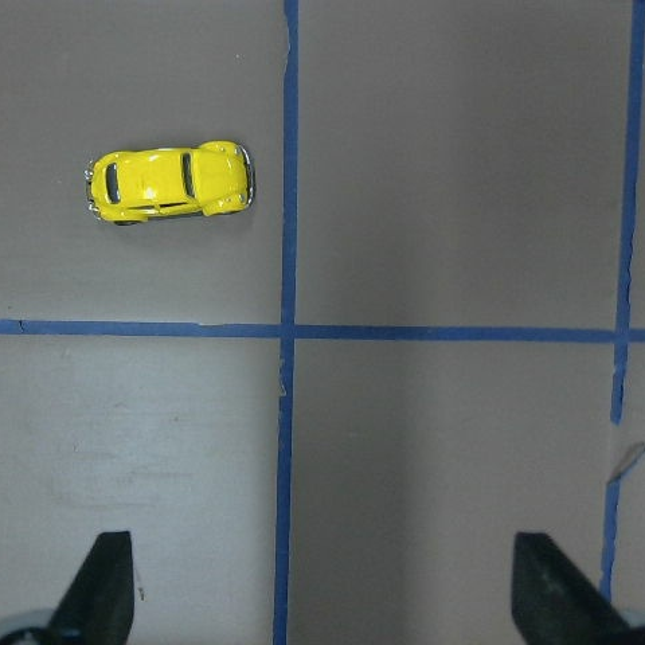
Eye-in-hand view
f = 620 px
**Question:** How far to the left or right of where the gripper is pointing is the car seen at (169, 183)? Report lengths in millimetres.
**Answer:** left 78

**Question:** how far forward must the claw go to be level with the car seen at (169, 183)
Report lengths in millimetres. Just the number.
**Answer:** 259

**Question:** How far should the fingers shift up or down, in the wrist frame, to be in line with the car seen at (169, 183)? Report lengths in millimetres.
**Answer:** up 123

